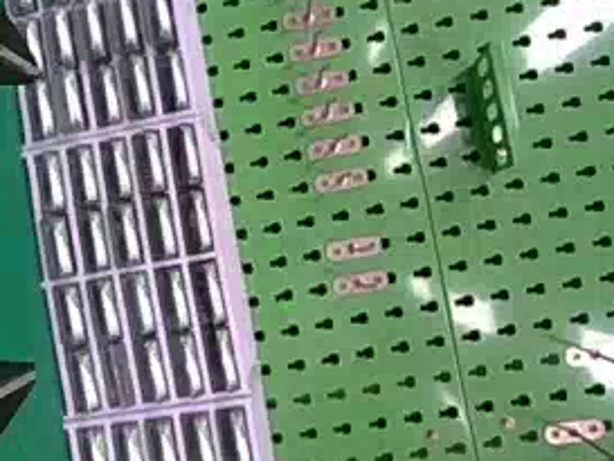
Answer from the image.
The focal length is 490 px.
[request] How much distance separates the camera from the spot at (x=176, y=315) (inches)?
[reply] Looks like 21.8 in.
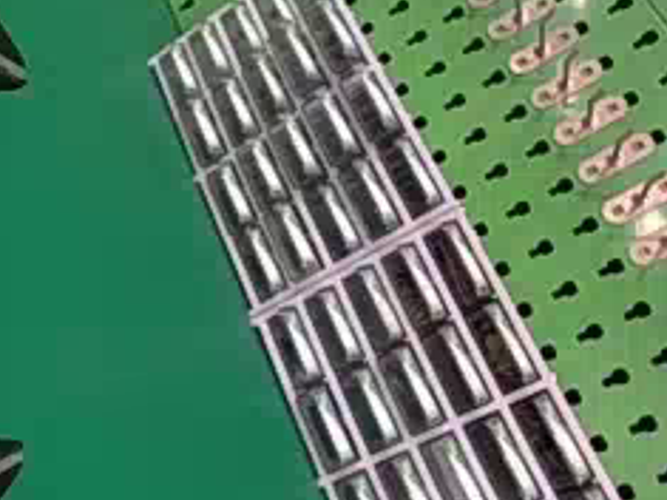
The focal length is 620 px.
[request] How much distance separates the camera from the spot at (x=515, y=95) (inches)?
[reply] Looks like 28.2 in.
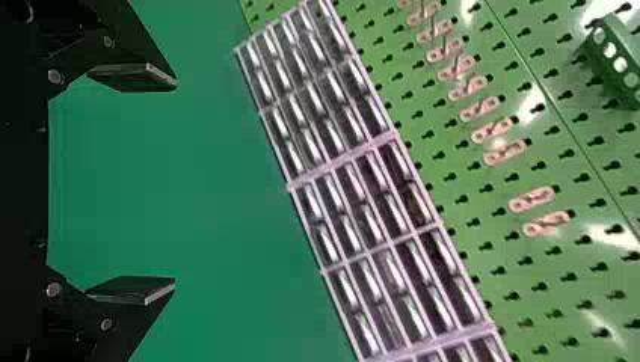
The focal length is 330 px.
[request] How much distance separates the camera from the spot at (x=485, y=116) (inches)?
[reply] Looks like 25.6 in.
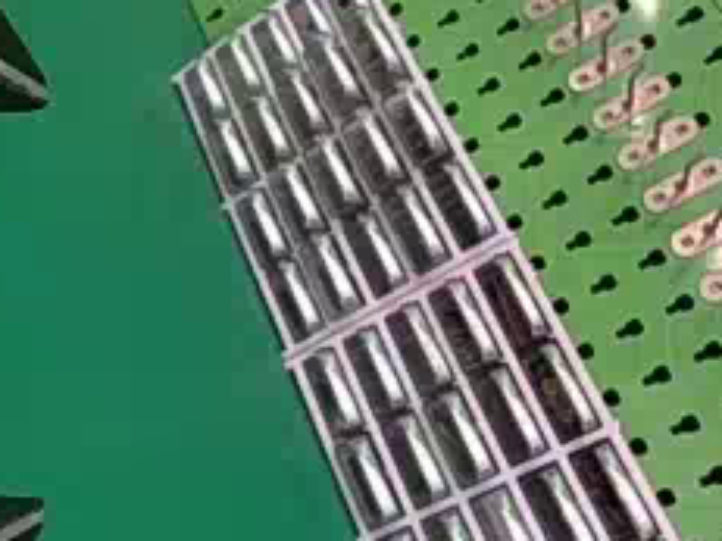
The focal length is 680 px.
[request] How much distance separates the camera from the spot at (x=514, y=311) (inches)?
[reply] Looks like 21.0 in.
